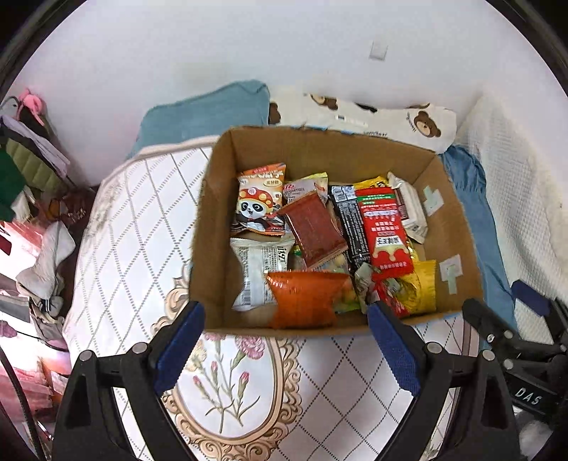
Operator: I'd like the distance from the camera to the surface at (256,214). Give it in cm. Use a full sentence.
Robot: The surface at (256,214) is at a depth of 28.1 cm.
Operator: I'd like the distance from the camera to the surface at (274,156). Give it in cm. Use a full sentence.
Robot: Along the camera's viewing axis, the surface at (274,156) is 30.3 cm out.
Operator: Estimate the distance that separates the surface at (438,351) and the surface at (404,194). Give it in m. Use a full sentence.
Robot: The actual distance between the surface at (438,351) and the surface at (404,194) is close to 0.295 m.
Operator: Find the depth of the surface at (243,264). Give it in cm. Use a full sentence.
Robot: Looking through the camera, the surface at (243,264) is about 25.2 cm away.
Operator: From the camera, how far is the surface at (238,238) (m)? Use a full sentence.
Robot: The estimated depth of the surface at (238,238) from the camera is 0.299 m.
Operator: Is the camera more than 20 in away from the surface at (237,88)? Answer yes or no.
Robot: yes
